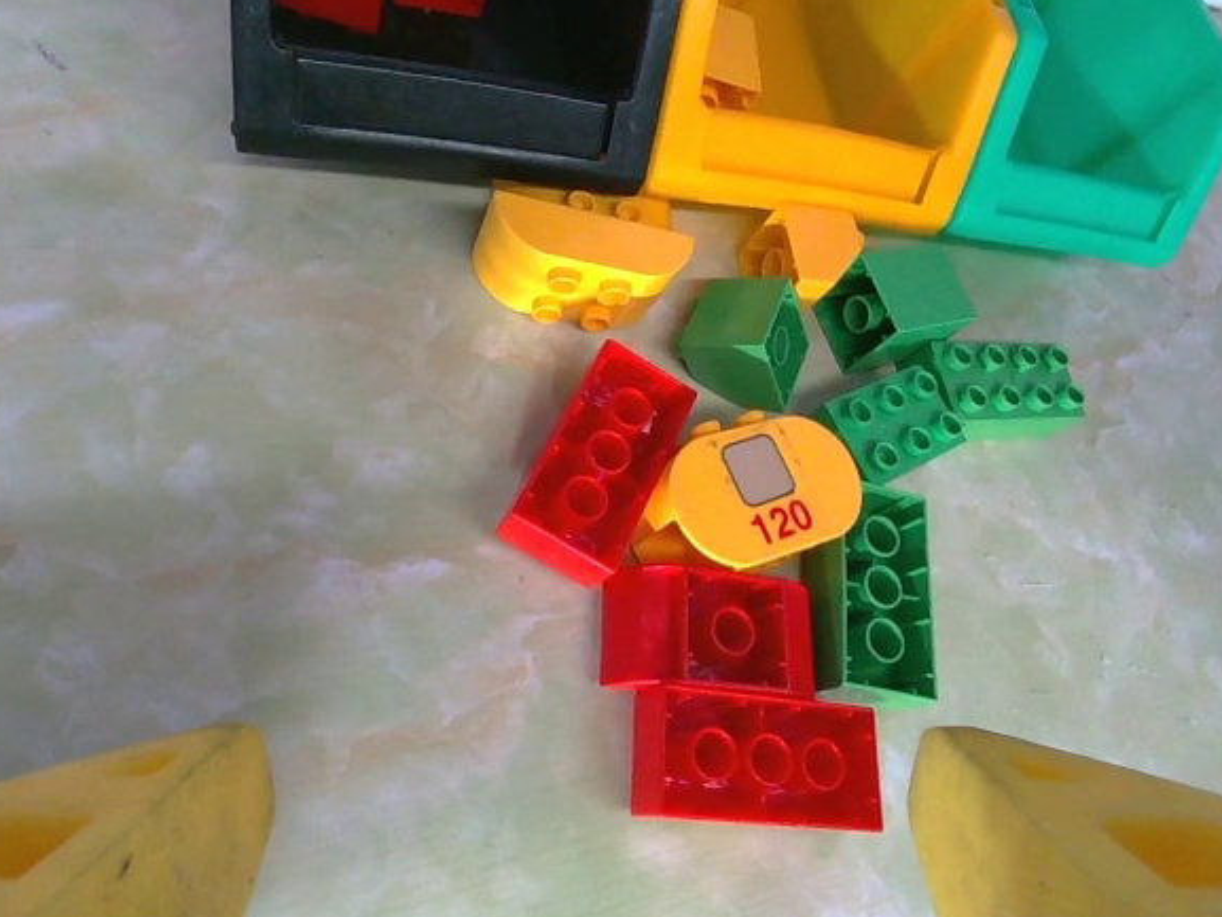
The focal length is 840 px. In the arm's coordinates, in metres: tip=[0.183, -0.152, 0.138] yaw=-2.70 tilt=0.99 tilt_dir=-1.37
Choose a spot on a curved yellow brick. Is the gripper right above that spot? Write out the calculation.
Curved yellow brick: pixel (577, 257)
Where the gripper would land: (412, 783)
Offset right in the picture: about 0.028 m
Offset up in the picture: about 0.142 m
Picture right, in the arm's axes = (cos(yaw), sin(yaw)) = (cos(-2.70), sin(-2.70)) = (-0.904, -0.427)
Picture up, in the arm's axes = (-sin(yaw), cos(yaw)) = (0.427, -0.904)
Move = offset right * picture right + offset up * picture up = 0.028 * (-0.904, -0.427) + 0.142 * (0.427, -0.904) = (0.035, -0.140) m
New position = tip + move = (0.183, -0.152) + (0.035, -0.140) = (0.218, -0.292) m
Distance to move = sqrt(0.035^2 + (-0.140)^2) = 0.144 m
Lined up (within 0.02 m)? 0.144 >= 0.02, so no
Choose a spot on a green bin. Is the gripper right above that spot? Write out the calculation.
Green bin: pixel (1089, 98)
Where the gripper would land: (412, 783)
Offset right in the picture: about 0.267 m
Offset up in the picture: about 0.294 m
Picture right, in the arm's axes = (cos(yaw), sin(yaw)) = (cos(-2.70), sin(-2.70)) = (-0.904, -0.427)
Picture up, in the arm's axes = (-sin(yaw), cos(yaw)) = (0.427, -0.904)
Move = offset right * picture right + offset up * picture up = 0.267 * (-0.904, -0.427) + 0.294 * (0.427, -0.904) = (-0.116, -0.380) m
New position = tip + move = (0.183, -0.152) + (-0.116, -0.380) = (0.067, -0.532) m
Distance to move = sqrt((-0.116)^2 + (-0.380)^2) = 0.397 m
Lined up (within 0.02 m)? 0.397 >= 0.02, so no
